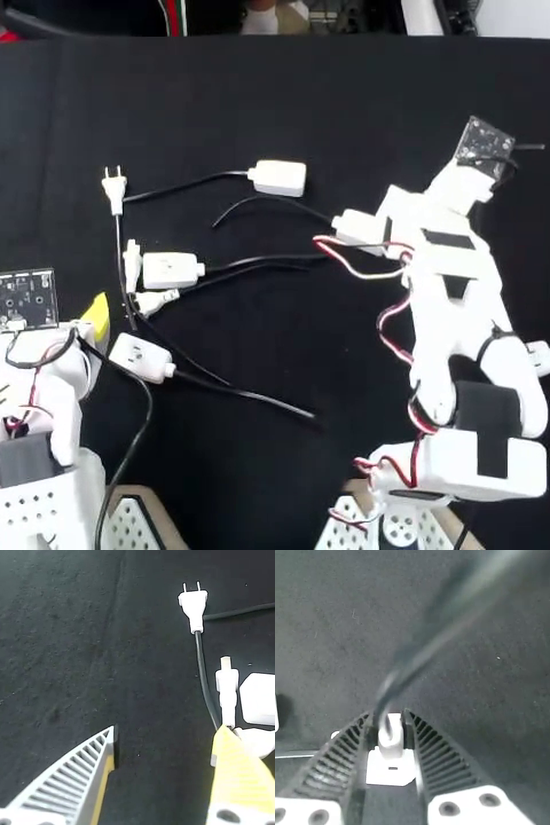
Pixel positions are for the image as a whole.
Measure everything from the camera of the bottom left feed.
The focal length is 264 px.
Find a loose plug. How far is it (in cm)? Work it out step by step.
Location: (193, 604)
Edge pixels: (180, 606), (204, 609)
Apparent size = √((204 − 180)² + (609 − 606)²) = 24 px
Actual size ≈ 2.1 cm
Distance from the camera = focal length × actual size / apparent size = 264 × 2.1 / 24 = 23.1 cm
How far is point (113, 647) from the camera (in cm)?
21.6
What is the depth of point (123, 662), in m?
0.208
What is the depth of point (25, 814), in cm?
7.5
